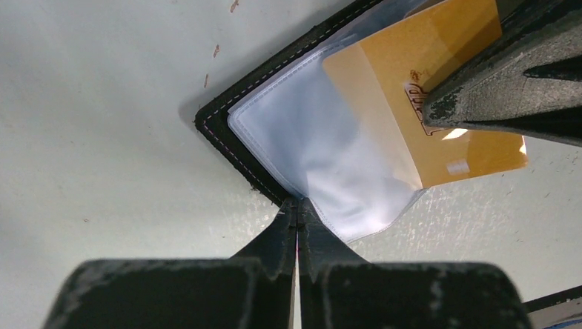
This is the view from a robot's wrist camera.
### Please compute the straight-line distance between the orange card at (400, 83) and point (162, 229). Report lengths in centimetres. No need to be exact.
12 cm

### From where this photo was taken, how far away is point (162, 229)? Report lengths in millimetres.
147 mm

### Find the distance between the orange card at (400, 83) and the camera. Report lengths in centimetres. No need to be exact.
11 cm

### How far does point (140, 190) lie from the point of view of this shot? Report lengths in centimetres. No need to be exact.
13 cm

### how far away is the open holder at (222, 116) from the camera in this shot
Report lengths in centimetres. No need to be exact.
12 cm

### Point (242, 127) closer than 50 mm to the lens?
no

